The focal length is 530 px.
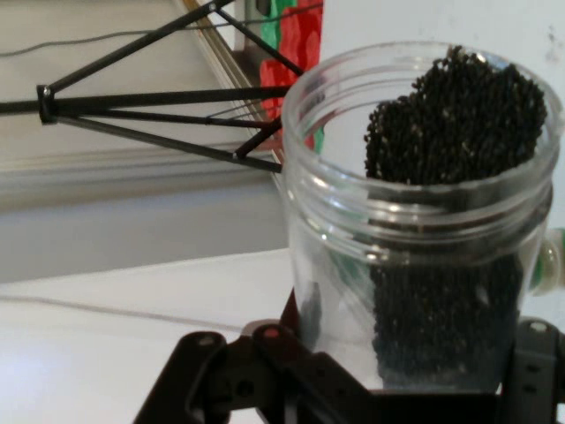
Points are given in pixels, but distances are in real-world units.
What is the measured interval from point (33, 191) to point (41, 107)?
12.03 inches

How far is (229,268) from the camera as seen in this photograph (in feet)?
3.023

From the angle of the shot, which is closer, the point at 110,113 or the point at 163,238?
the point at 110,113

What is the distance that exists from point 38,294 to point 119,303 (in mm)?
123

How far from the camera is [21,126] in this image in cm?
122.4

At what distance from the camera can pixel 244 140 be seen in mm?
1192

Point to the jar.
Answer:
(419, 222)

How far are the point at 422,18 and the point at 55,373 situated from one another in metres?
0.639

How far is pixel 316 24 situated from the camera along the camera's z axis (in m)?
0.942

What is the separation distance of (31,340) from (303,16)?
27.37 inches

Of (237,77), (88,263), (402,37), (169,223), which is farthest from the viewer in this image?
(237,77)

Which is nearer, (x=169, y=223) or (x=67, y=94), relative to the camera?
(x=169, y=223)

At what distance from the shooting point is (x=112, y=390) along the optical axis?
0.717 meters

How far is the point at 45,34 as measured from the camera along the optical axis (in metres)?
1.962

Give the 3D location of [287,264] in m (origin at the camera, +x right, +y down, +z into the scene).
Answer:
(0.008, 0.093, 0.938)

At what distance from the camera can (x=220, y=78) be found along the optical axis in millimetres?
1627

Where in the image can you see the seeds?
(450, 124)

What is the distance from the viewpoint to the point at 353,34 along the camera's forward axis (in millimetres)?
659

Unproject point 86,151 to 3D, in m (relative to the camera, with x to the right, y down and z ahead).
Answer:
(-0.397, -0.122, 1.092)
